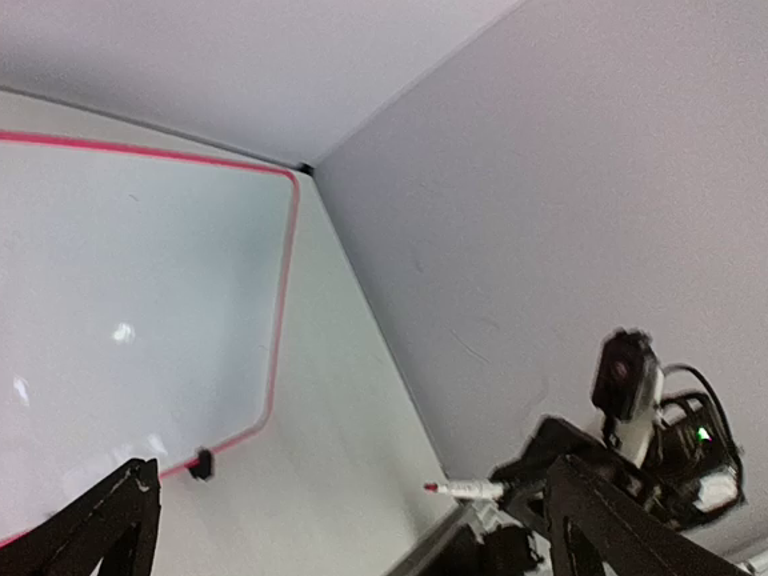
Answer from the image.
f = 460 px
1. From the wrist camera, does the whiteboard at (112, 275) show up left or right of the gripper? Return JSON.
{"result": "left"}
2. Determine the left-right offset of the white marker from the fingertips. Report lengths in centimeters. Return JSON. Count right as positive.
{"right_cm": 6.1}
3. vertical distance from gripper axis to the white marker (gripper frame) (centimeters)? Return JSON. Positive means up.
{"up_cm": -10.4}
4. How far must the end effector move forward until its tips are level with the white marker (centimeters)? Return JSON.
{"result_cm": 7.2}
